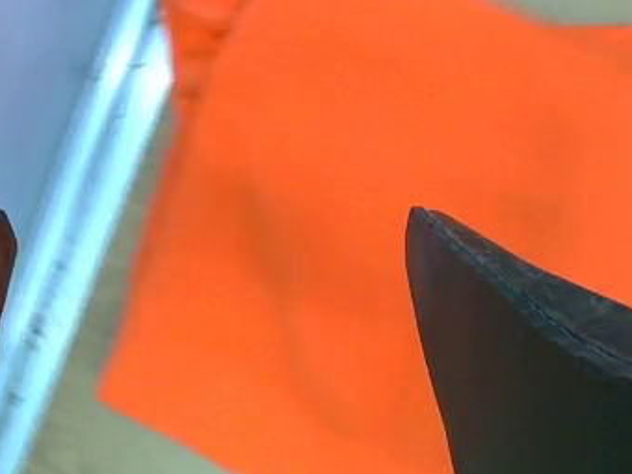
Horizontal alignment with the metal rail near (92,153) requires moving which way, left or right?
left
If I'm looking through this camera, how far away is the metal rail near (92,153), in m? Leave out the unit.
0.328
